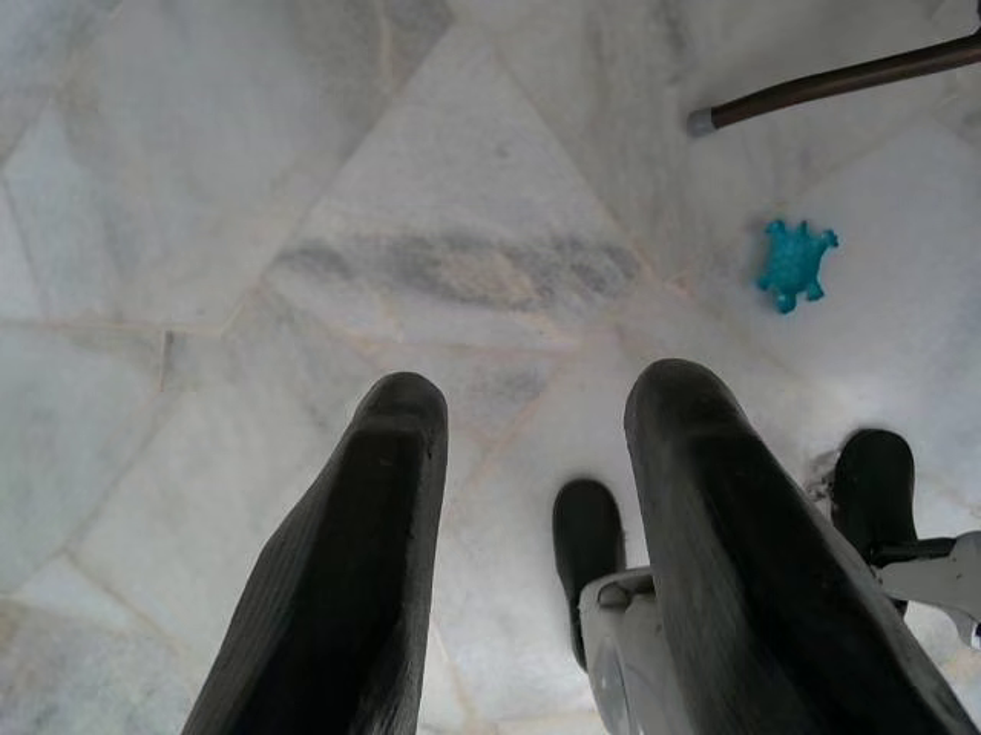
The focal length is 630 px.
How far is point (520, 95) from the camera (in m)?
0.649
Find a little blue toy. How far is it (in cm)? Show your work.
Pixel: (794, 262)
Endpoints: (790, 311), (804, 220)
Span in the image = sqrt((804 - 790)^2 + (311 - 220)^2) = 92 px
Physical span: about 9.0 cm
Distance from the camera = focal length * physical span / span in the image = 630 * 9.0 / 92 = 61.6 cm
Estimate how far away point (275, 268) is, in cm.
66.9
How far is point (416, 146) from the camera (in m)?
0.657
